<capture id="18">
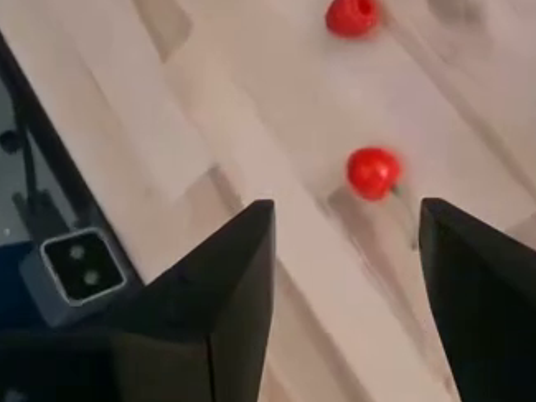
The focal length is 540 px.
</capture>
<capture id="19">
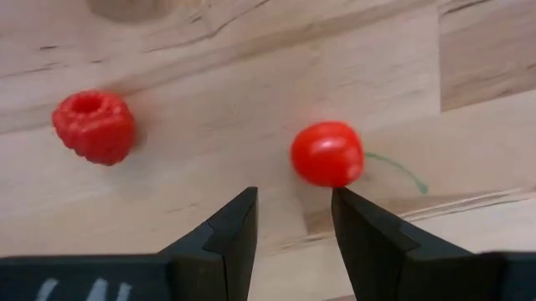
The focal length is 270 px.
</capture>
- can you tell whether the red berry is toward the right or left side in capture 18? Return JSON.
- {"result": "right"}
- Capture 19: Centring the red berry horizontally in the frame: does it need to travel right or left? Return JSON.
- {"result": "right"}
